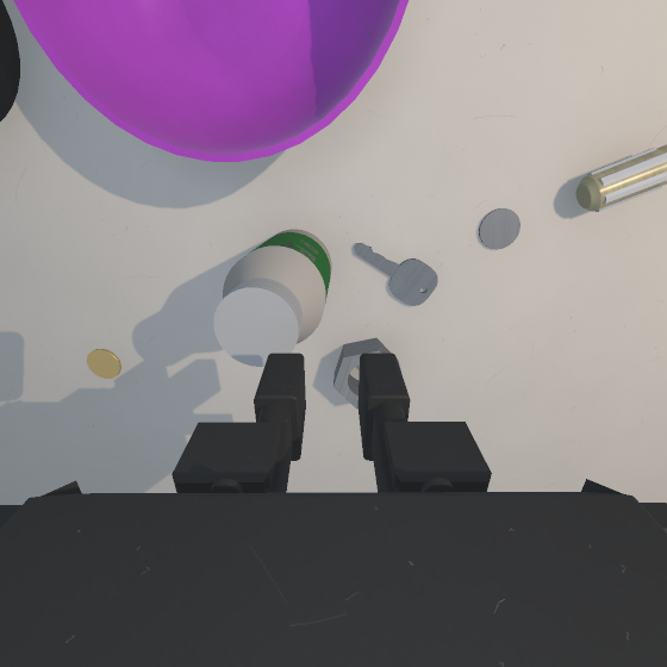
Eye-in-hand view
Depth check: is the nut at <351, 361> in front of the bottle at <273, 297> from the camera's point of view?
no
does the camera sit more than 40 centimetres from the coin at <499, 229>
no
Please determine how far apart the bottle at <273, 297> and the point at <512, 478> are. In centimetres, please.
25.7 centimetres
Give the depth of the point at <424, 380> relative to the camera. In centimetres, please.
24.7 centimetres
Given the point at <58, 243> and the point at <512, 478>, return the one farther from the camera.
the point at <512, 478>
